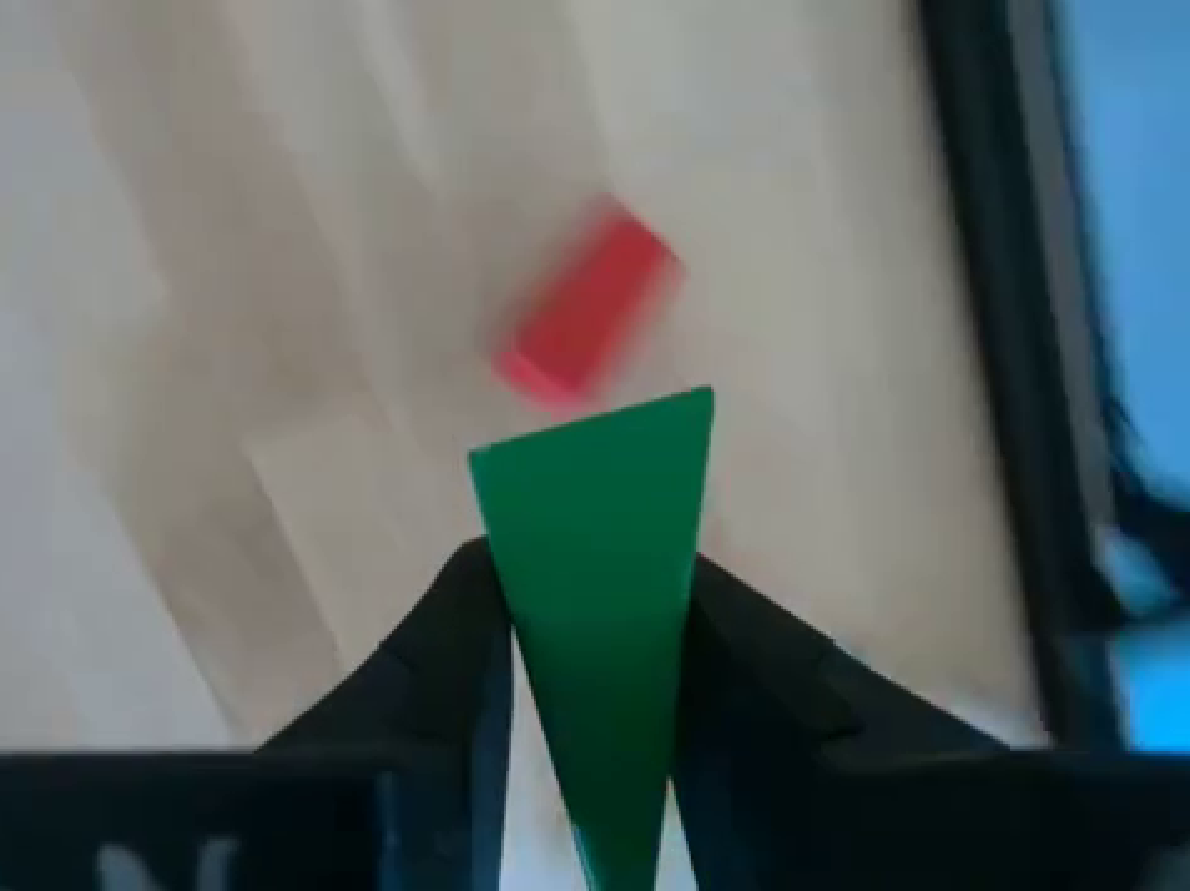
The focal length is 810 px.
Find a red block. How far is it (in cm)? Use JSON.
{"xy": [585, 303], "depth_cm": 25.6}
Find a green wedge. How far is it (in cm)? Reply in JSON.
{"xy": [597, 627], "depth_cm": 8.4}
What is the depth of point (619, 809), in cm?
8.4
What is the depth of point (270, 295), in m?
0.254
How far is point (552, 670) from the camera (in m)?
0.084
